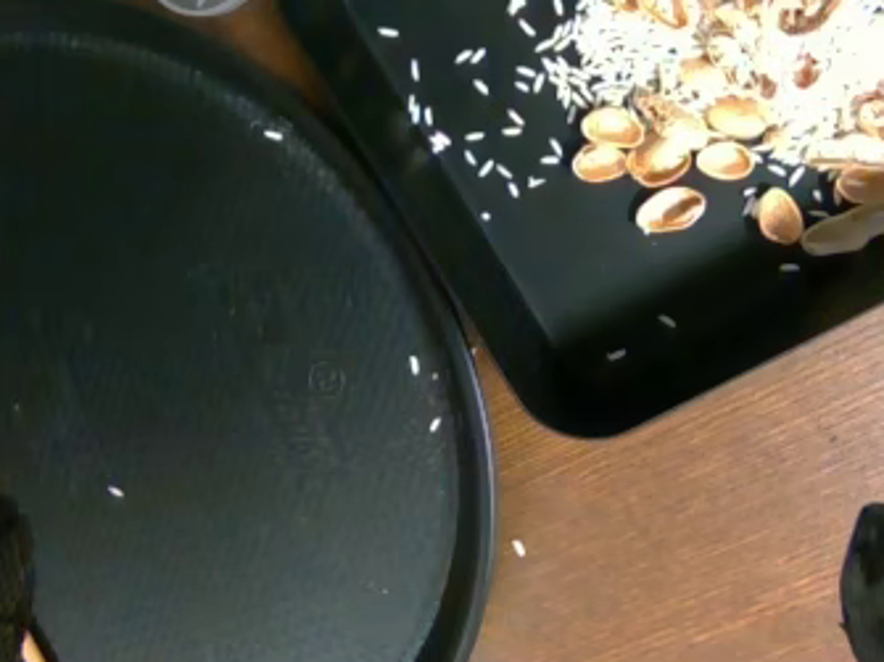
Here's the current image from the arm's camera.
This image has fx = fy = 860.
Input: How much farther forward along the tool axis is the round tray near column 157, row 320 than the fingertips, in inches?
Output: about 8.5 in
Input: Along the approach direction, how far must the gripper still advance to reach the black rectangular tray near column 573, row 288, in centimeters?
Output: about 18.9 cm
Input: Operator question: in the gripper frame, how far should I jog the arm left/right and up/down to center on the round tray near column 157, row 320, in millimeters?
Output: left: 108 mm, down: 98 mm
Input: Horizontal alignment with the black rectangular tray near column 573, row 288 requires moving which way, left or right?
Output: right
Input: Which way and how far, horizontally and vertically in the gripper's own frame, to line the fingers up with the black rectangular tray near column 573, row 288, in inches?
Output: right: 1.9 in, down: 2.8 in
